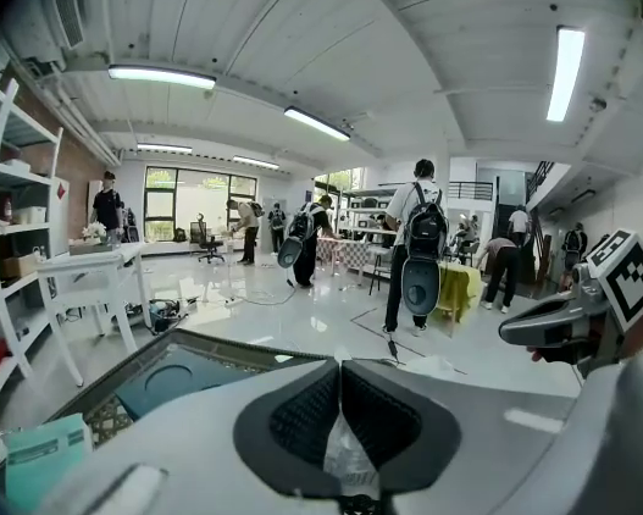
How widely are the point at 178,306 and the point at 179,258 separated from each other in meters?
3.584

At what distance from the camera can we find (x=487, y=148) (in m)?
2.183

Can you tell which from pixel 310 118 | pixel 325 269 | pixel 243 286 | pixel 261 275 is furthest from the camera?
pixel 325 269

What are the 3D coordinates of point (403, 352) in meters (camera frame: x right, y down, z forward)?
(0.697, 0.813, 1.370)

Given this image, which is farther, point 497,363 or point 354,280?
point 354,280

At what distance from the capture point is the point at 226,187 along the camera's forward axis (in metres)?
4.908

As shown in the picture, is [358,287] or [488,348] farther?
[358,287]

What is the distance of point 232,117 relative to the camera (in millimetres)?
2723

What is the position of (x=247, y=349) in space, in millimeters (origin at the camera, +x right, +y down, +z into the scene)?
(-186, 223, 407)

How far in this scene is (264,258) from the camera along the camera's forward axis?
5.019m

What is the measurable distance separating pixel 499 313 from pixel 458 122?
2951mm

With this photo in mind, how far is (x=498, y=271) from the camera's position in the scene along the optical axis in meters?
2.129

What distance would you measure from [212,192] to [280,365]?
569.7cm

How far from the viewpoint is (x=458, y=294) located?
5.179ft

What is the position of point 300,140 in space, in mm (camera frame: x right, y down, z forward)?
(-474, -2515, 3648)

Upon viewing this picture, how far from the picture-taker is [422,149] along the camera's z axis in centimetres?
305.7

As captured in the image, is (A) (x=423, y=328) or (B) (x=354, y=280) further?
(B) (x=354, y=280)

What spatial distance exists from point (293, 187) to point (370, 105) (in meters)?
3.648

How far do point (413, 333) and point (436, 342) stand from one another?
0.820 ft

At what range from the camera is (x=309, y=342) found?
1.505 metres

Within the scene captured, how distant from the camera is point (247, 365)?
1.201ft

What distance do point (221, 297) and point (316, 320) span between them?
4.391 ft

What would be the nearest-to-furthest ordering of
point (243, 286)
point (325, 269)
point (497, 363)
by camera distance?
point (497, 363) → point (243, 286) → point (325, 269)
